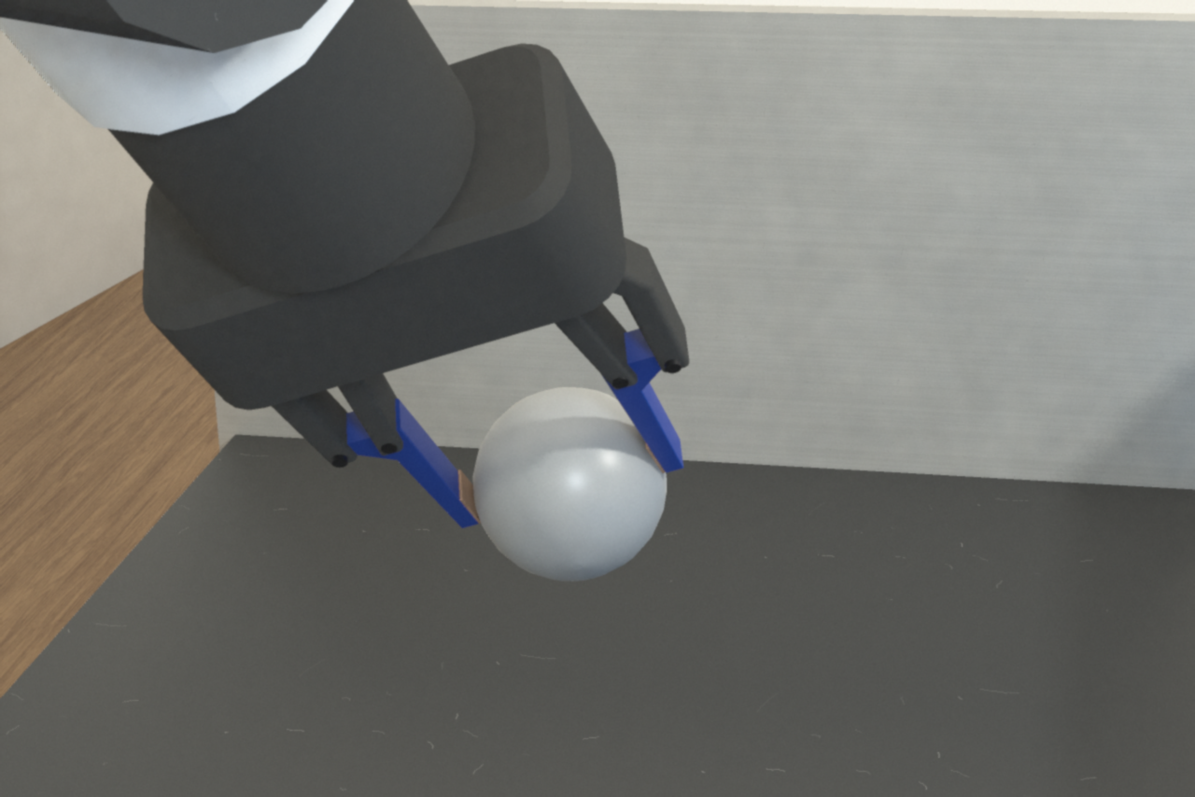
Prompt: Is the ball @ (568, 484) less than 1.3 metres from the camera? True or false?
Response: True.

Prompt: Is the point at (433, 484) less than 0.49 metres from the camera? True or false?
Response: False.

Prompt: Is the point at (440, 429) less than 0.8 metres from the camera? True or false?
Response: False.

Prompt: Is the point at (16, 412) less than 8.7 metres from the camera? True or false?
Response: True.

